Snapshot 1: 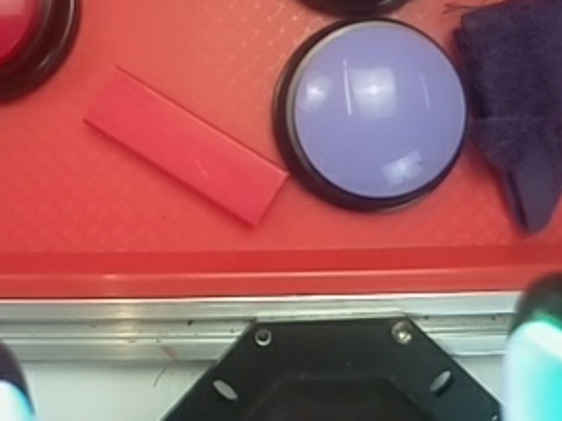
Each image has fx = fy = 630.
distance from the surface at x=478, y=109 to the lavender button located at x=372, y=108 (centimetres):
5.5
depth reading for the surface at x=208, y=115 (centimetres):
28.2
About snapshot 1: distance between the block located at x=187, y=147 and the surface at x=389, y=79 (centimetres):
9.1
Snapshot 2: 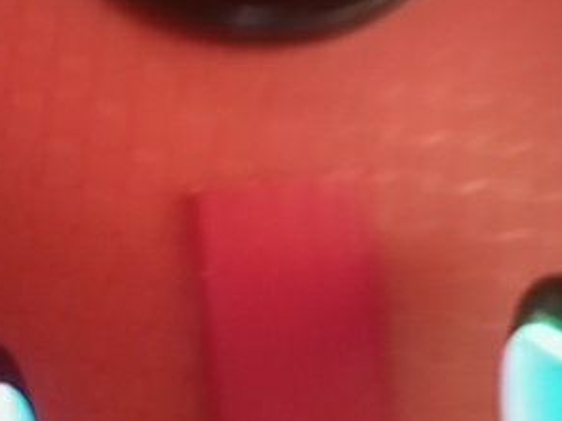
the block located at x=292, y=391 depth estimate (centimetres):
10.5
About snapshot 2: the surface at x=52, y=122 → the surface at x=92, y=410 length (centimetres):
5.3
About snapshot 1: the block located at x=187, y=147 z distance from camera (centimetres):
27.3
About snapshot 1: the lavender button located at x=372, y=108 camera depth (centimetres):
25.7
